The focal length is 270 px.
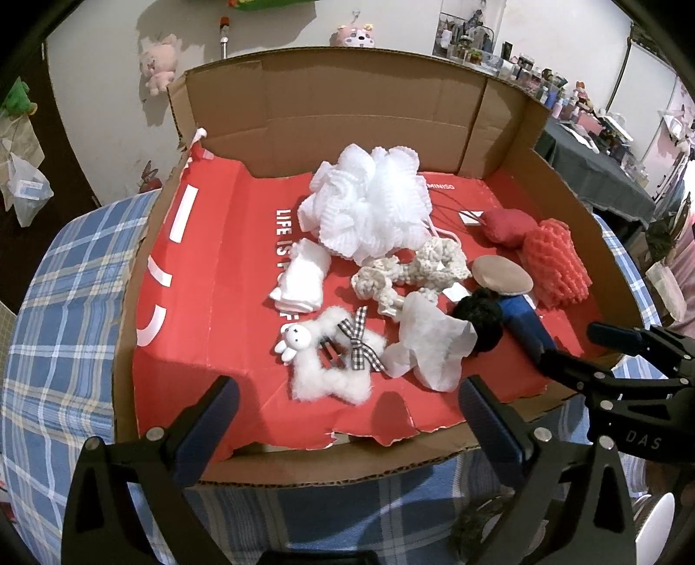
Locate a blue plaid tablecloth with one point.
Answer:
(57, 348)

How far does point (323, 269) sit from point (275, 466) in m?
0.127

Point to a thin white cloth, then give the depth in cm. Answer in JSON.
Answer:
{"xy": [428, 343], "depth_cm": 14.5}

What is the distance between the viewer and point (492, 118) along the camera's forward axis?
8.21 inches

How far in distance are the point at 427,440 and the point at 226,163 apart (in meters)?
0.275

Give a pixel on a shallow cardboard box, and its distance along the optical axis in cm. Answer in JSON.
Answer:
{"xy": [348, 109], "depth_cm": 19.9}

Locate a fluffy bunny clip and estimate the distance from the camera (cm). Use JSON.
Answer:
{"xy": [326, 361], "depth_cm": 15.2}

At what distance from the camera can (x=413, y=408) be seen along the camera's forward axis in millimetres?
145

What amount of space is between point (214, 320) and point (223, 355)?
23 mm

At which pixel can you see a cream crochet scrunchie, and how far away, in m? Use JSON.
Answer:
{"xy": [413, 274], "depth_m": 0.175}

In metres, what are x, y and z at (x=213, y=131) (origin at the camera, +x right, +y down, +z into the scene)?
(-0.124, -0.157, 0.186)

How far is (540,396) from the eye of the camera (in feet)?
0.446

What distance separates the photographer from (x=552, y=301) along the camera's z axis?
0.605ft

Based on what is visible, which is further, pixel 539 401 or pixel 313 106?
pixel 313 106

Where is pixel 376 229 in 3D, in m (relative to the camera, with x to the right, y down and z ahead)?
(0.017, -0.043, 0.156)

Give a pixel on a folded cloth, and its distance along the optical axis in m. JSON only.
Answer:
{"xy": [302, 283], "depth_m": 0.168}

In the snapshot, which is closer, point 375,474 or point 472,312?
point 375,474

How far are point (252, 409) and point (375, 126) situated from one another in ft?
0.854

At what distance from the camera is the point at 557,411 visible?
0.482 ft

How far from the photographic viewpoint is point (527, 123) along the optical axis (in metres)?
0.201

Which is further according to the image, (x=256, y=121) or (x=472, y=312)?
(x=256, y=121)

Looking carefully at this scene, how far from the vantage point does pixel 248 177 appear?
0.234m

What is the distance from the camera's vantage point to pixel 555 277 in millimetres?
173
